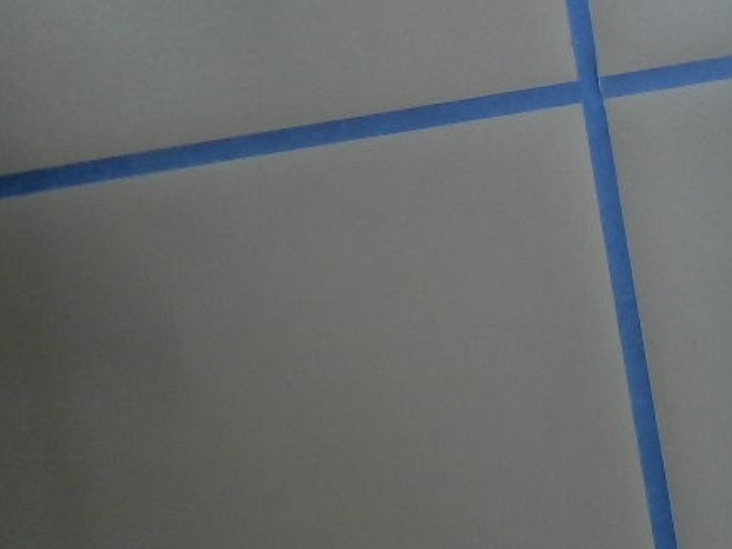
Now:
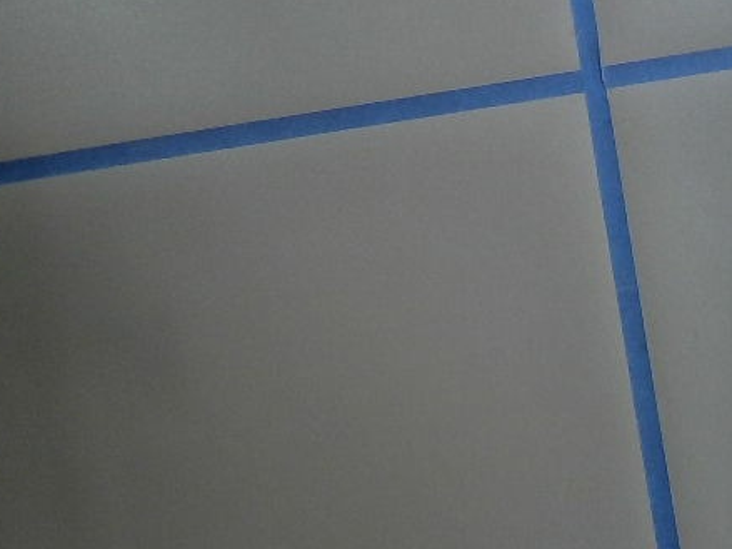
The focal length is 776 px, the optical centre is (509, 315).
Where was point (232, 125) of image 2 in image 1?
[232, 138]
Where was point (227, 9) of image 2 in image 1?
[226, 22]
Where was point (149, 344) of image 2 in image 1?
[150, 355]
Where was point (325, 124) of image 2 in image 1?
[325, 136]
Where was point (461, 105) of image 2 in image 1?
[459, 117]
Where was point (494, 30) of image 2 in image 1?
[491, 42]
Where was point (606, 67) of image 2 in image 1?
[603, 78]
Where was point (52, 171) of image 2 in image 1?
[53, 183]
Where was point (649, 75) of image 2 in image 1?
[646, 86]
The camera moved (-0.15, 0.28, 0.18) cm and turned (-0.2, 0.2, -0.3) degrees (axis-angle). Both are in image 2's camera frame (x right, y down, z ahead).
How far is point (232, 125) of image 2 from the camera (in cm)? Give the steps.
In image 1: (232, 138)
Lens distortion: small
With the camera's turn undone = (232, 138) rotated by (0.2, -0.2, 0.3) degrees = (230, 133)
Parallax in y = 133 - 125 = 8 px, too small to triangulate
Depth: about 33.7 cm
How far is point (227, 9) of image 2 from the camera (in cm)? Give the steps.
In image 1: (226, 22)
Lens distortion: small
With the camera's turn undone = (226, 22) rotated by (0.2, -0.2, 0.3) degrees = (224, 17)
Parallax in y = 17 - 9 = 8 px, too small to triangulate
Depth: about 33.7 cm
